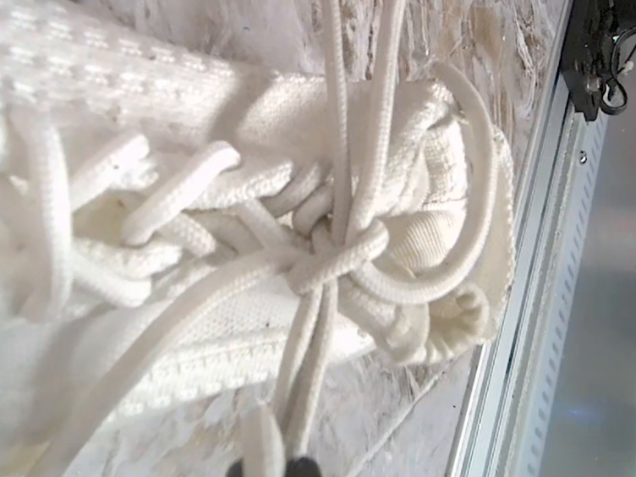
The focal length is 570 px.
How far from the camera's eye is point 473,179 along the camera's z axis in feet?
0.380

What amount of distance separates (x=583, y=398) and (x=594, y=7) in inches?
11.07

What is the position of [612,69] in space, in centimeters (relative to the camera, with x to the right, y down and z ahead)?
(21.7, -11.9, 43.0)

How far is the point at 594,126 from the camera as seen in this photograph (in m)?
0.462

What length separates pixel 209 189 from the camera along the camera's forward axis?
0.093 metres

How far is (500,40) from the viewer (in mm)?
311

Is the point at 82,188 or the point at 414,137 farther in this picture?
the point at 414,137

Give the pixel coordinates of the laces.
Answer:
[331,19]

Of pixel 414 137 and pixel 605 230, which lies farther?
pixel 605 230

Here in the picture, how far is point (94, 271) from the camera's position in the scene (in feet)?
0.266

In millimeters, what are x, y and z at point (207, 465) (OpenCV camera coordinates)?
(-33, 60, 171)

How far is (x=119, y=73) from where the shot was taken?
0.090m

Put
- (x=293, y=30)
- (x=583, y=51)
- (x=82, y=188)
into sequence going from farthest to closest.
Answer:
(x=583, y=51)
(x=293, y=30)
(x=82, y=188)

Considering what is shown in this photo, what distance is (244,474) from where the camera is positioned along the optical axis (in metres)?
0.085

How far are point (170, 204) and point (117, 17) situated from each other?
67 mm

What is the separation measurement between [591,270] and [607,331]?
0.256 ft

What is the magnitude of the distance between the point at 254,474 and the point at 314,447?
5.21 inches

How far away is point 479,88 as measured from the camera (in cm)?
29.7
